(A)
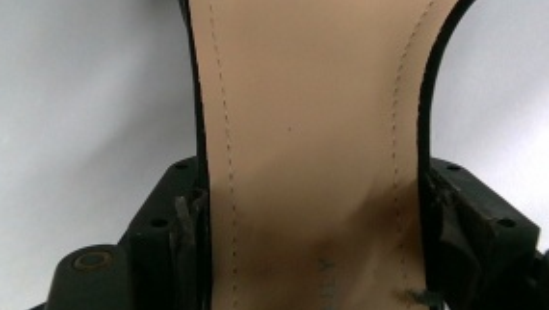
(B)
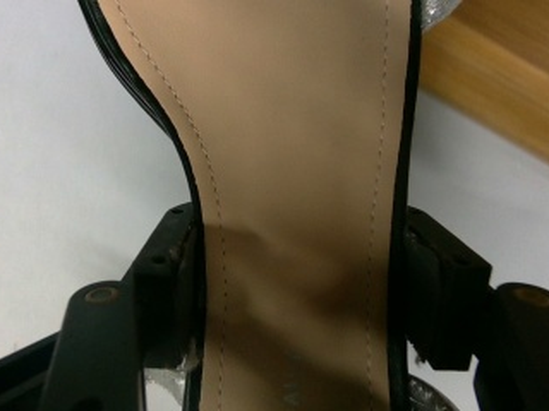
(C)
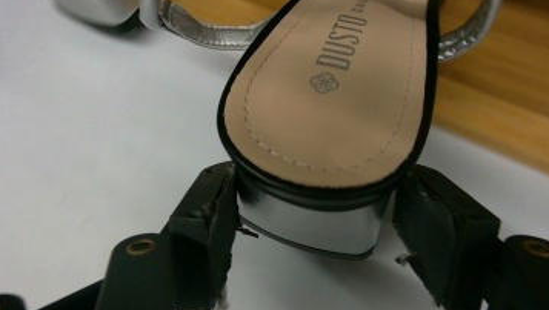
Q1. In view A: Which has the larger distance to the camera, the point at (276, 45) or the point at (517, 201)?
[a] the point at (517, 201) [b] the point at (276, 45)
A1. a

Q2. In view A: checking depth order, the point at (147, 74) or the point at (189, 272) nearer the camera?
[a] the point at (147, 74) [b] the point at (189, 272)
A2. b

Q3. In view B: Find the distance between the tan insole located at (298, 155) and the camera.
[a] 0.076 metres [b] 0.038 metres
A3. a

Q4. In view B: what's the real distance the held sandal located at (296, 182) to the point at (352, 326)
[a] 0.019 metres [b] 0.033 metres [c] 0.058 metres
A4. b

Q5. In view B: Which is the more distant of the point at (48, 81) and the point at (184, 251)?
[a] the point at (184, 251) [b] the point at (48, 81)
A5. b

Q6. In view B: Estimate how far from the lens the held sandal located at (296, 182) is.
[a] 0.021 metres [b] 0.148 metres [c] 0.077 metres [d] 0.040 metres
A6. c

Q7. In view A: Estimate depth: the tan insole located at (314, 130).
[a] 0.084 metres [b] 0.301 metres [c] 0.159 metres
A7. a

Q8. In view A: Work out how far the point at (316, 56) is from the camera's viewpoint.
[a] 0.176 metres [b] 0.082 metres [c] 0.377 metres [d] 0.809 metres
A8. b

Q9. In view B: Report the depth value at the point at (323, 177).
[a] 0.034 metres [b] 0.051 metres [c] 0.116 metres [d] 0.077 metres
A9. d

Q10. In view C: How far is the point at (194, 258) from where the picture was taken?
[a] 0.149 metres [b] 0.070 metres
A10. b

